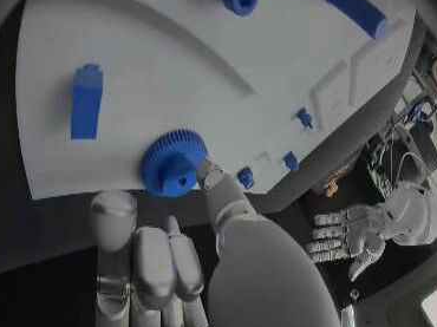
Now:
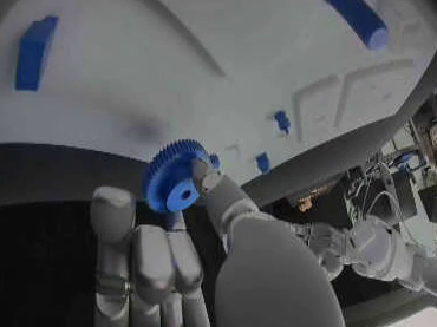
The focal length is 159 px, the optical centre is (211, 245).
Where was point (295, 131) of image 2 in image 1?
[316, 123]
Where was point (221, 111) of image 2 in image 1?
[251, 125]
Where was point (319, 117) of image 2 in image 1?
[335, 103]
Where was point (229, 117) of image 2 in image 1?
[259, 128]
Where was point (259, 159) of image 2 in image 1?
[286, 159]
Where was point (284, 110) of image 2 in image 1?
[304, 107]
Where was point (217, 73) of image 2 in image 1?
[247, 92]
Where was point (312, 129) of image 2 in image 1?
[330, 115]
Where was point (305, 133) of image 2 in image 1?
[325, 122]
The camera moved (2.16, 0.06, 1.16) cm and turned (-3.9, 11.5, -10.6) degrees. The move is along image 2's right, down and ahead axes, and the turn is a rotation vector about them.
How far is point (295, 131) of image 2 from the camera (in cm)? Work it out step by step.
Match in image 1: (316, 123)
Lens distortion: too large to triangulate
Estimated depth ≈ 18.9 cm
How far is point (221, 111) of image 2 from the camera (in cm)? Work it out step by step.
Match in image 1: (251, 125)
Lens distortion: too large to triangulate
Estimated depth ≈ 13.0 cm
